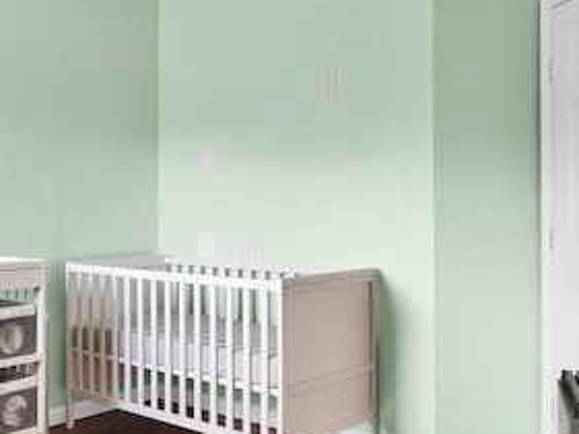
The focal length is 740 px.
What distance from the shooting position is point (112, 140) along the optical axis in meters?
3.75

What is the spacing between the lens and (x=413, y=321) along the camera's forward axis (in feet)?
10.6

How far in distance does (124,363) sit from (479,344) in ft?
4.94

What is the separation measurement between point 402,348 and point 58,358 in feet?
5.28

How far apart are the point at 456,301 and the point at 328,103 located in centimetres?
103

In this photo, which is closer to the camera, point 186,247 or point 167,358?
point 167,358

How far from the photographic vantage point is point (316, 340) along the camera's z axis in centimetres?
295

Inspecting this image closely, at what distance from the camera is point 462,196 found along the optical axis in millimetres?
3178

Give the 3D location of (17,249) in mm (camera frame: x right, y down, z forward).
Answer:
(-1256, 154, 3278)

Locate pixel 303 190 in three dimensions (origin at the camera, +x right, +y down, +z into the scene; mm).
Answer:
(56, -126, 3528)

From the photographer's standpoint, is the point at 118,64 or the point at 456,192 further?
the point at 118,64

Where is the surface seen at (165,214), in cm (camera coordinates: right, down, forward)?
(-68, -1, 402)

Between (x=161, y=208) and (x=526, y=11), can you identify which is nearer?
(x=526, y=11)

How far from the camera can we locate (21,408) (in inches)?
110

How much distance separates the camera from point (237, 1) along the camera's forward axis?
12.2 ft

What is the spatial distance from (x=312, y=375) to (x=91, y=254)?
1353mm

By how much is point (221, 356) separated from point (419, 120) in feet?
4.17

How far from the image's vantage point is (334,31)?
3.42m

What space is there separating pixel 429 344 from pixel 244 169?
47.8 inches

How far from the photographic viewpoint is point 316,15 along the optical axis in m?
3.48

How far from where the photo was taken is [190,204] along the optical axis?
3.92 m
